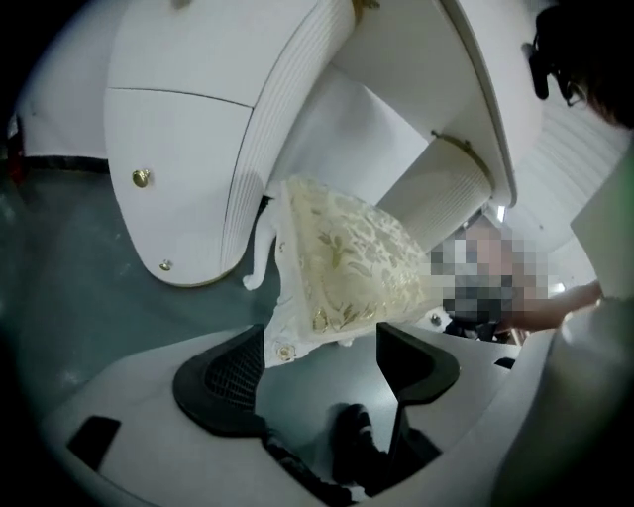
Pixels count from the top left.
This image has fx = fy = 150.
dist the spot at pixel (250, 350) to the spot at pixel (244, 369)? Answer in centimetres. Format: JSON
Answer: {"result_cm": 1.1}
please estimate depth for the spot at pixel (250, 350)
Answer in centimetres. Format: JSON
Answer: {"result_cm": 6.3}
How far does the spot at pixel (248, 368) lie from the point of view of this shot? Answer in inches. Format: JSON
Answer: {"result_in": 2.4}
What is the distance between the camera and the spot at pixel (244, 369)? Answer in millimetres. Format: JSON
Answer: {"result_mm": 58}
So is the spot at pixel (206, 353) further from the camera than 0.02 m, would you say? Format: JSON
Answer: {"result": true}
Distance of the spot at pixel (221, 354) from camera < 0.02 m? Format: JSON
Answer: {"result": false}
